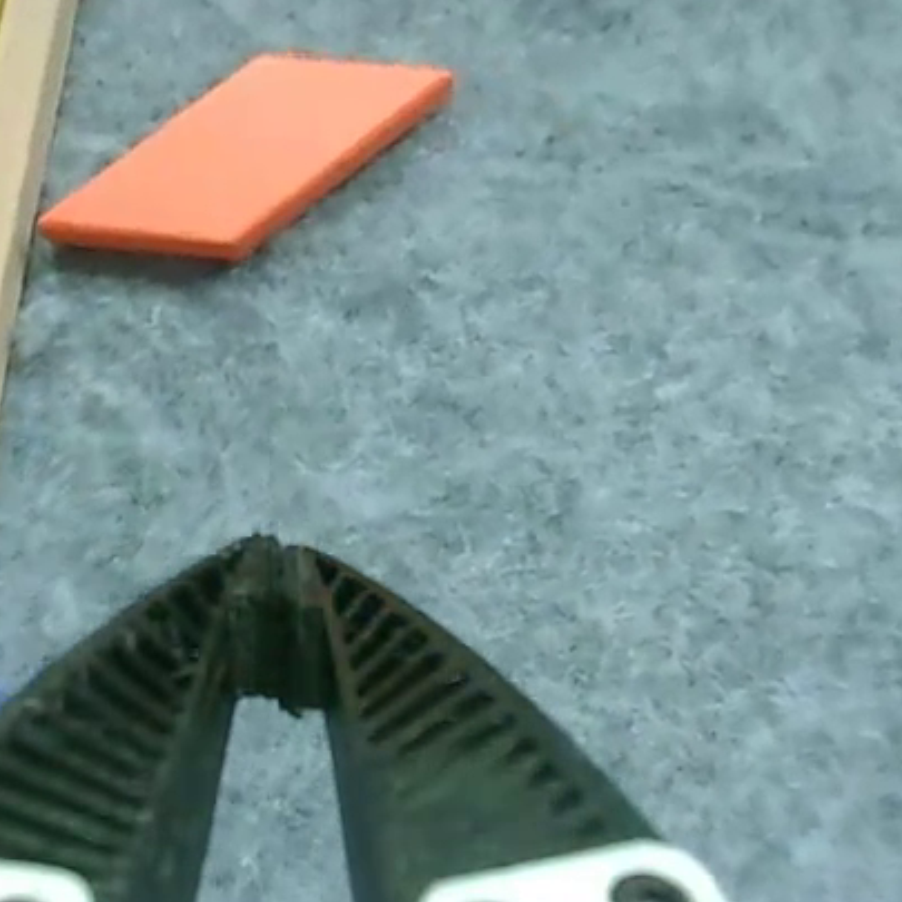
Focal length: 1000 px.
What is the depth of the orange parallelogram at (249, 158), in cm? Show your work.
Real span ≈ 2.7 cm
Edge pixels: (202, 95), (296, 219)
Apparent span = √((296 − 202)² + (219 − 95)²) = 156 px
Depth = focal length × real span / apparent span = 1000 × 2.7 / 156 = 17.3 cm
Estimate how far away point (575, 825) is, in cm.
8.1
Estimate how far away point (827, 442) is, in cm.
16.6
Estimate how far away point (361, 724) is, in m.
0.094
